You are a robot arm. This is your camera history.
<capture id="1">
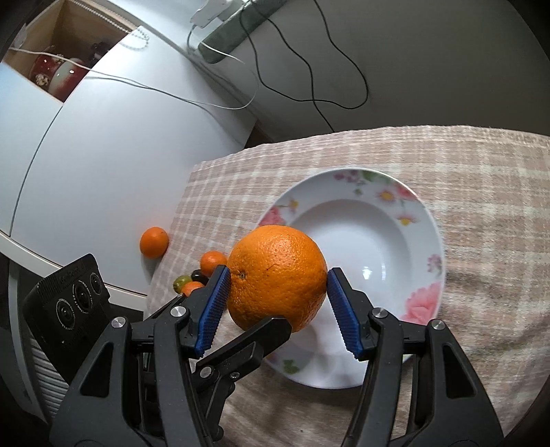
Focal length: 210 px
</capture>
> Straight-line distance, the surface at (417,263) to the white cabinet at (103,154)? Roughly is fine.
roughly 0.55 metres
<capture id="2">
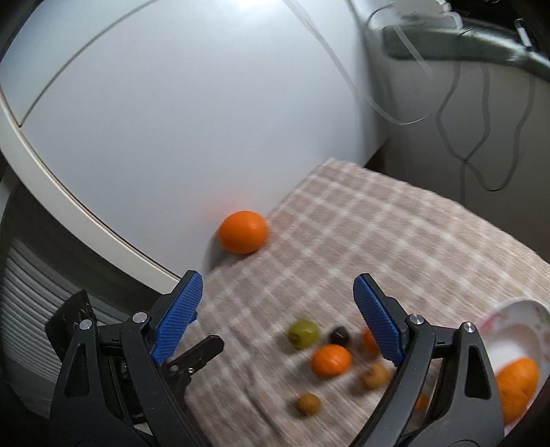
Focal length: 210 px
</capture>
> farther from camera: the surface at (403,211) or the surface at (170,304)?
the surface at (403,211)
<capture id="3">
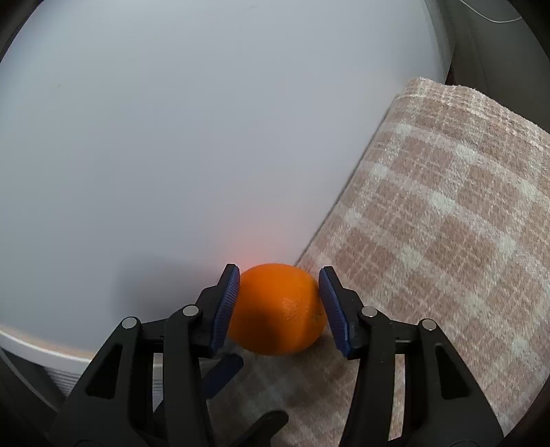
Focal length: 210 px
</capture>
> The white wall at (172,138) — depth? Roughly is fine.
roughly 0.07 metres
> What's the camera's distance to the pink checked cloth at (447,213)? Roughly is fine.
roughly 0.08 metres
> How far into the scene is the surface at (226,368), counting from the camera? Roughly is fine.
roughly 0.15 metres
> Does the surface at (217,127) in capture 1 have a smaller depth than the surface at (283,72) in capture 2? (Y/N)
N
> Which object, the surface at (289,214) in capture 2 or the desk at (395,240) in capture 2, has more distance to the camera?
the surface at (289,214) in capture 2
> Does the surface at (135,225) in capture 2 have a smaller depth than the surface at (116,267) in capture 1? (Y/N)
Y
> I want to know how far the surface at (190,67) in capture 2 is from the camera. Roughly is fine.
roughly 0.21 metres
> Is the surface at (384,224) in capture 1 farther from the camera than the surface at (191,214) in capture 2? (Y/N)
N
